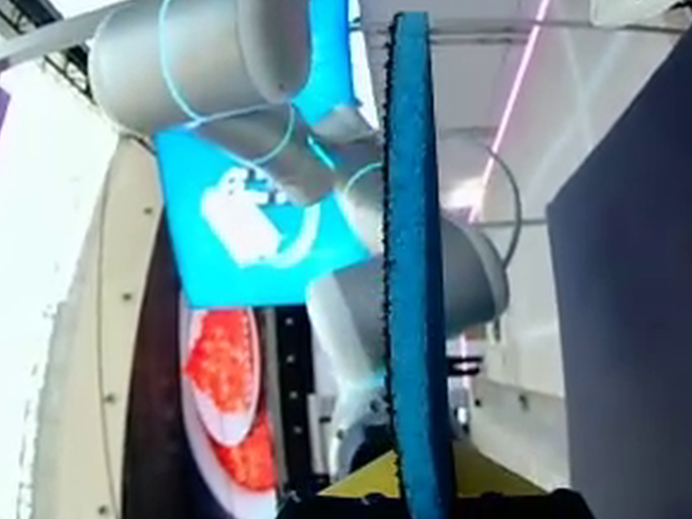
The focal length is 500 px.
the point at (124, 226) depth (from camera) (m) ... 5.8
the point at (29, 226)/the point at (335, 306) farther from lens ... point at (29, 226)
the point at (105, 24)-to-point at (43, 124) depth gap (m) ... 4.0
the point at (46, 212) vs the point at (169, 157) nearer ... point at (169, 157)
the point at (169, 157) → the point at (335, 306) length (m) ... 1.3
